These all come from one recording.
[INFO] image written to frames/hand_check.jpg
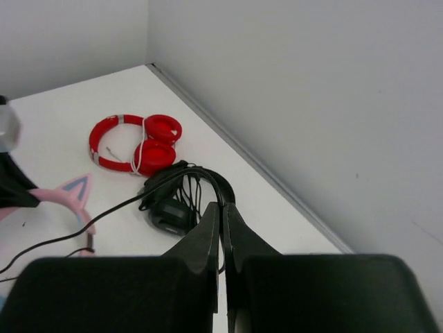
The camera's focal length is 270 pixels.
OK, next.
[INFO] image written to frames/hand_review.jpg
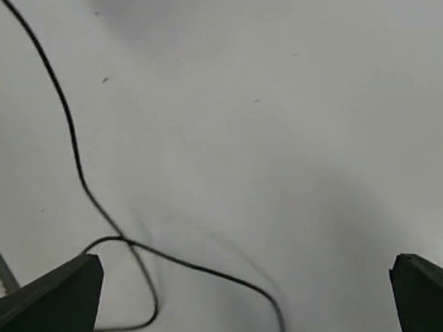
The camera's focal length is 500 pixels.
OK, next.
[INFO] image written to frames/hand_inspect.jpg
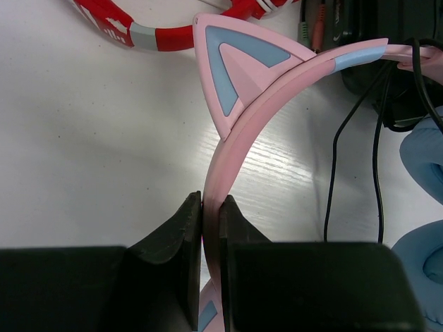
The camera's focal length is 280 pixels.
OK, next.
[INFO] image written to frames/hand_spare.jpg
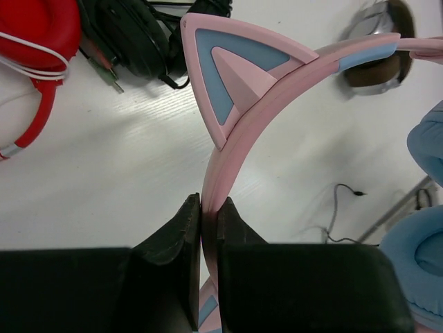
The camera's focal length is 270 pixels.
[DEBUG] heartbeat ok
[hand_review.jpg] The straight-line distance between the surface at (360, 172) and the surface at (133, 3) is 8.6 in.
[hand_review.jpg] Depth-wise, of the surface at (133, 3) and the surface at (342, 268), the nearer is the surface at (342, 268).
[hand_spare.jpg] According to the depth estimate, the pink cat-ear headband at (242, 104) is 4.2 in from the camera.
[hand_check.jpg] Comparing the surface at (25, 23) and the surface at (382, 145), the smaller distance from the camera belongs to the surface at (382, 145).
